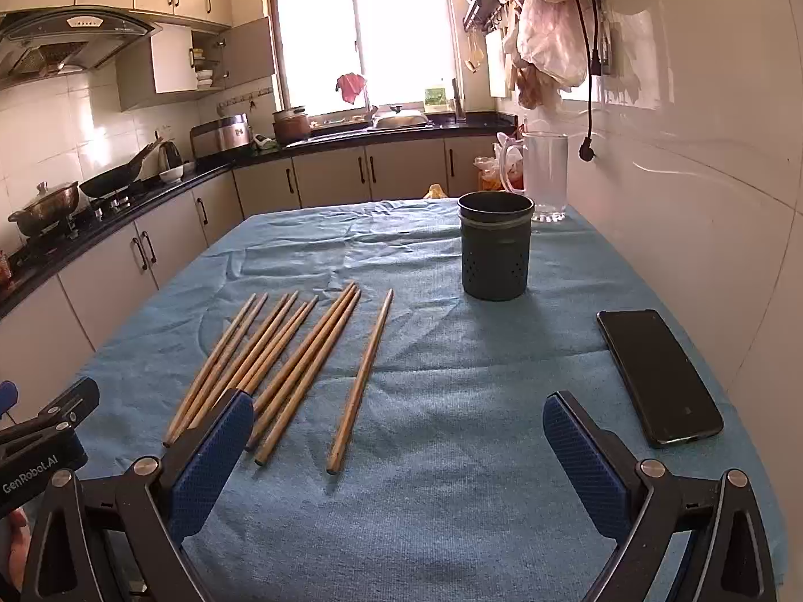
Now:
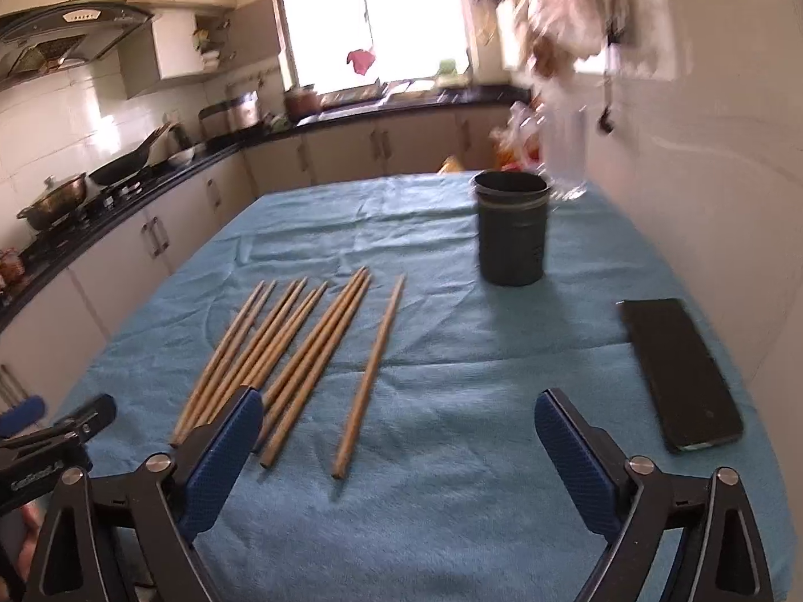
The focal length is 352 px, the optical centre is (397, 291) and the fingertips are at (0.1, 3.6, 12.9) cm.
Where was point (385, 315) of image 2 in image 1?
[375, 326]
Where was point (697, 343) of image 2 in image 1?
[675, 349]
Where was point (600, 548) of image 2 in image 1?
[602, 544]
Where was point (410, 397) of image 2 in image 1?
[401, 400]
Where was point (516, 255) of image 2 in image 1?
[500, 270]
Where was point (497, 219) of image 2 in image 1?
[482, 236]
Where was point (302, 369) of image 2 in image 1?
[295, 374]
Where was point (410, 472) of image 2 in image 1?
[403, 467]
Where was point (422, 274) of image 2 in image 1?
[409, 290]
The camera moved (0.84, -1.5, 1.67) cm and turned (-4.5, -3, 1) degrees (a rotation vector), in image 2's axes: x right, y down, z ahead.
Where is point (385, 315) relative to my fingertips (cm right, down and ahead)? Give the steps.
In image 1: (375, 326)
Lens distortion: small
Corrected for the turn = (375, 326) rotated by (4.5, 3, -1) degrees = (394, 298)
Shift in y = 298 - 315 = -17 px
Pixels from centre = 298 - 291 = 7 px
Depth = (focal length * move down - pixels from centre * move ahead) / shift = (352 * (-1.5) - 7 * 1.67) / (-17) = (-528 - 11.69) / (-17) = -539.69 / (-17) = 31.7 cm
Right of the camera = (x - centre x) * depth / focal length = (385 - 397) * 31.7 / 352 = -1.1 cm
Down from the camera = (y - centre y) * depth / focal length = (315 - 291) * 31.7 / 352 = 2.2 cm
From the fingertips = (right, down, depth) - fingertips = (-1.1, 2.2, 31.7) - (0.1, 3.6, 12.9) = (-1.2, -1.4, 18.8) cm
Between the fingers? no
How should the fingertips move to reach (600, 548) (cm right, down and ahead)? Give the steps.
In image 1: (602, 544)
Lens distortion: too large to triangulate
Depth by eye ≈ 12.8 cm
Right of the camera ≈ 11.0 cm
Down from the camera ≈ 14.0 cm
From the fingertips = (right, down, depth) - fingertips = (11.0, 14.0, 12.8) - (0.1, 3.6, 12.9) = (10.9, 10.4, -0.1) cm
Between the fingers? no
